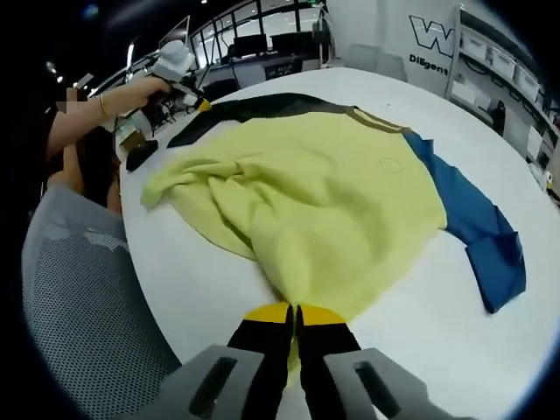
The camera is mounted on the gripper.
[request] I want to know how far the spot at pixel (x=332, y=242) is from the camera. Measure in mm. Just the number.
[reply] 143
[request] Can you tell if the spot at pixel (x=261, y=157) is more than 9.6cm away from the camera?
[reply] yes
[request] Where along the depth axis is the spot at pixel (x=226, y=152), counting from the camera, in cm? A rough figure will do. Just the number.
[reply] 23
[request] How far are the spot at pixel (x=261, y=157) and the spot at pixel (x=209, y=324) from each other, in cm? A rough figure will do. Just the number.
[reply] 18
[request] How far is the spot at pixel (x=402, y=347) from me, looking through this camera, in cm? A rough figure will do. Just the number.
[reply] 10
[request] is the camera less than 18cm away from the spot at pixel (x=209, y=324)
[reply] yes
